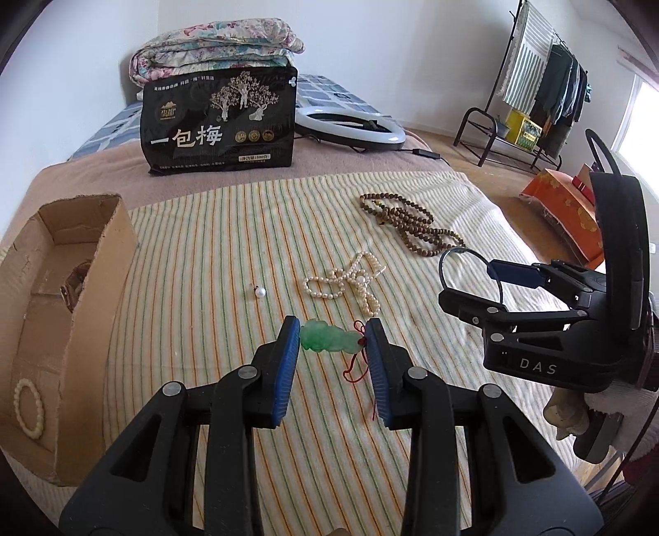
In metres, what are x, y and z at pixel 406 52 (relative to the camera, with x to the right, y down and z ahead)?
(0.518, -1.404, 1.239)

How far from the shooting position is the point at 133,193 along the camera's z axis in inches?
10.72

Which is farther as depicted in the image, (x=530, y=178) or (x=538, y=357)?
(x=530, y=178)

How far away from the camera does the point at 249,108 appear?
0.298 meters

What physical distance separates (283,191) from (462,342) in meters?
0.267

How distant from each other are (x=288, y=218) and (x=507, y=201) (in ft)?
4.876

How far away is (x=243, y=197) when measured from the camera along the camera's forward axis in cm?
29.0

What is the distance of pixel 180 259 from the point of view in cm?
21.6

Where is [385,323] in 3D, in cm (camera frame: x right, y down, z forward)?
(4.7, 5.4, 21.0)

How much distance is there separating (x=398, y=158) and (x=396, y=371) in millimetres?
450

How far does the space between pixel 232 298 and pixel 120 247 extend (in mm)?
121

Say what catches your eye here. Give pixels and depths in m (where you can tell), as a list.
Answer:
- clothes rack [540, 91]
- open cardboard box [99, 289]
- orange box [569, 215]
- pearl strand [352, 280]
- ring light [350, 128]
- green jade pendant [328, 337]: 0.118 m

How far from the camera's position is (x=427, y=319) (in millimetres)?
220

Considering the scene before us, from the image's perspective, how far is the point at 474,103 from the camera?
1.610 m

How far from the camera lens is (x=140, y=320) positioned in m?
0.167

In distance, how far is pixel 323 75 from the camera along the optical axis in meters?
1.291

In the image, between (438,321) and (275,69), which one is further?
(275,69)

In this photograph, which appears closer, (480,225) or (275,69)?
(275,69)
